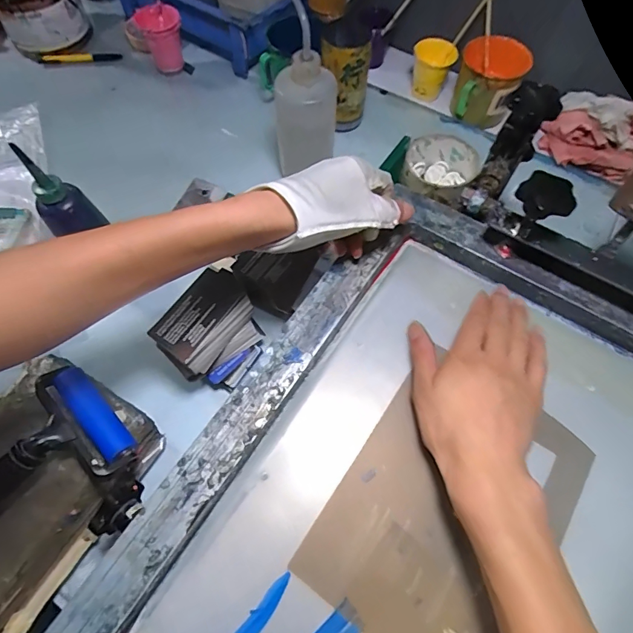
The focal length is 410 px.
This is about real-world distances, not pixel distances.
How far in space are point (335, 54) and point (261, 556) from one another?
577mm

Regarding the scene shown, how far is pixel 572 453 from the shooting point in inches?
13.47

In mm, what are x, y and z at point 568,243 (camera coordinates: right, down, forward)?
(227, -66, 373)

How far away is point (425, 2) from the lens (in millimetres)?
630

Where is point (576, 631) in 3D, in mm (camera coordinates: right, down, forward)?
(141, 170, 224)

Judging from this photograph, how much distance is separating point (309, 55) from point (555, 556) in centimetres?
50.1

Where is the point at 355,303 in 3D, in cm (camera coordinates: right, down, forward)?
(3.8, -1.2, 40.1)

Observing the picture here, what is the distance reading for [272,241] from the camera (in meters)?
0.332

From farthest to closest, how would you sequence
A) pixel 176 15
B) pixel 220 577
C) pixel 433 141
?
1. pixel 176 15
2. pixel 433 141
3. pixel 220 577

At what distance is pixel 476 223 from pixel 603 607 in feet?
1.078

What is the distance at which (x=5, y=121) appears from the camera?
26.00 inches

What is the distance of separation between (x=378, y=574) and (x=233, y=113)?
0.722m

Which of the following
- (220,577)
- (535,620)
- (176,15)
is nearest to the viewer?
(535,620)

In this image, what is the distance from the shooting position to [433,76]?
2.112 feet

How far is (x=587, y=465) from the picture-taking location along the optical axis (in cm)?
33.8

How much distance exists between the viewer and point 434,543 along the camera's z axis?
1.028ft

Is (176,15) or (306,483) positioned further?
(176,15)

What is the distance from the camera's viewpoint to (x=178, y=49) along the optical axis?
28.09 inches

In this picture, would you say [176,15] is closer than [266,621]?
No

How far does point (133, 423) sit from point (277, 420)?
15.0 cm

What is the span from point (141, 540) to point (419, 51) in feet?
2.389

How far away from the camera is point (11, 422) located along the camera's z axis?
1.316ft
